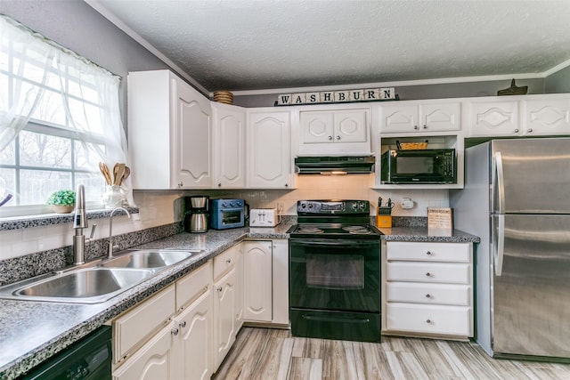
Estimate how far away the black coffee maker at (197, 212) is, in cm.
254.3
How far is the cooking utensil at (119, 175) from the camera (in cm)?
181.2
